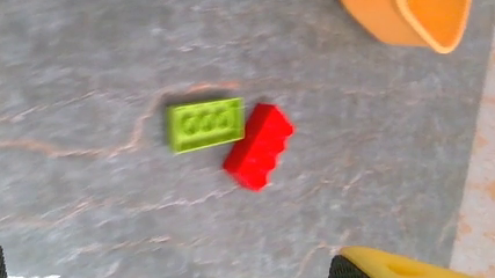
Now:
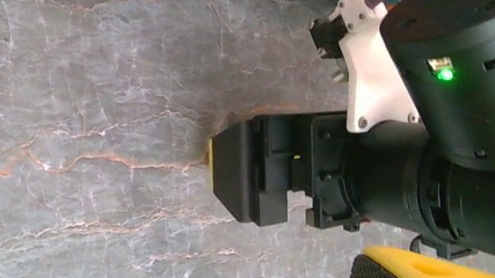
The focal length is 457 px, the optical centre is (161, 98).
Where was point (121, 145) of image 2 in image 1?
[38, 131]
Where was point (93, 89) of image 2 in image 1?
[5, 70]
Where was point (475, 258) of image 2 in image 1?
[407, 229]
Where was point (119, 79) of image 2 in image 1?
[37, 58]
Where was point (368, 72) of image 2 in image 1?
moved
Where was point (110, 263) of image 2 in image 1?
[29, 258]
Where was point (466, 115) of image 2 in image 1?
moved
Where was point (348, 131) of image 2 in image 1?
moved
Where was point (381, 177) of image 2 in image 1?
moved
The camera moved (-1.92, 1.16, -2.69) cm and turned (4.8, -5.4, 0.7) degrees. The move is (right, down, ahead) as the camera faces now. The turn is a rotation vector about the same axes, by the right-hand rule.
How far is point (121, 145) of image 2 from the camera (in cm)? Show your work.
In image 1: (38, 131)
Lens distortion: small
Corrected for the turn = (38, 131) rotated by (-4.8, 5.4, -0.7) degrees = (83, 170)
Shift in x = 83 - 121 = -38 px
Pixels from centre = 83 - 161 = -78 px
Depth = (focal length × move right - pixels from centre × move ahead) / shift = (457 × (-1.92) - (-78) × (-2.69)) / (-38) = (-877.44 - 209.82) / (-38) = -1087.26 / (-38) = 28.6 cm
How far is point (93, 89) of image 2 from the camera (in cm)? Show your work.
In image 1: (5, 70)
Lens distortion: small
Corrected for the turn = (5, 70) rotated by (-4.8, 5.4, -0.7) degrees = (52, 110)
Shift in x = 52 - 93 = -41 px
Pixels from centre = 52 - 161 = -109 px
Depth = (focal length × move right - pixels from centre × move ahead) / shift = (457 × (-1.92) - (-109) × (-2.69)) / (-41) = (-877.44 - 293.21) / (-41) = -1170.65 / (-41) = 28.6 cm
